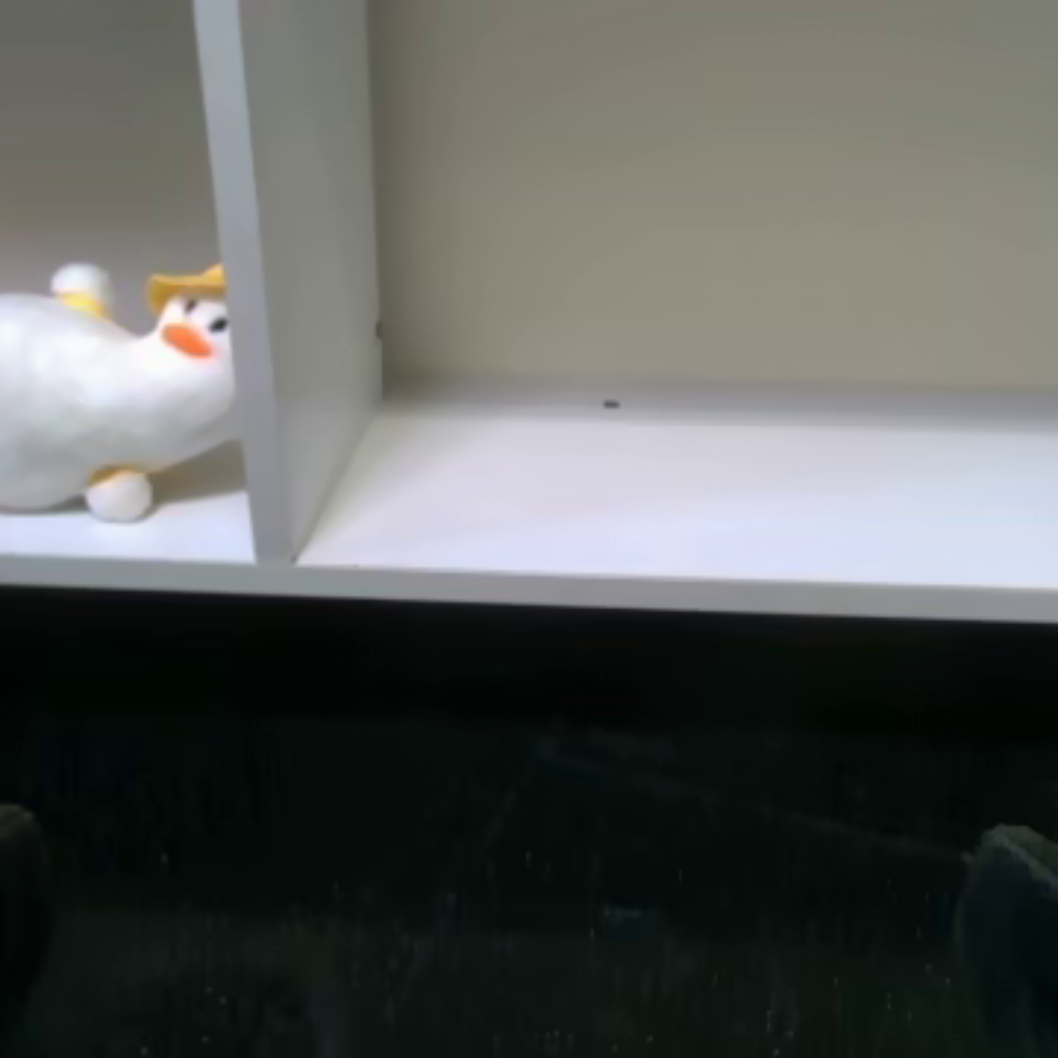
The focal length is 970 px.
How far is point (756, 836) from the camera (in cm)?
33.3
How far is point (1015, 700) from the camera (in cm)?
39.3
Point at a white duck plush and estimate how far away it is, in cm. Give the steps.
Location: (77, 407)
Edges: (9, 507), (16, 295)
Size in the image = √((16 - 9)² + (507 - 295)²) = 212 px
Real size ≈ 7.8 cm
Depth = focal length × real size / size in the image = 970 × 7.8 / 212 = 35.7 cm
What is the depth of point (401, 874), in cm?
31.6
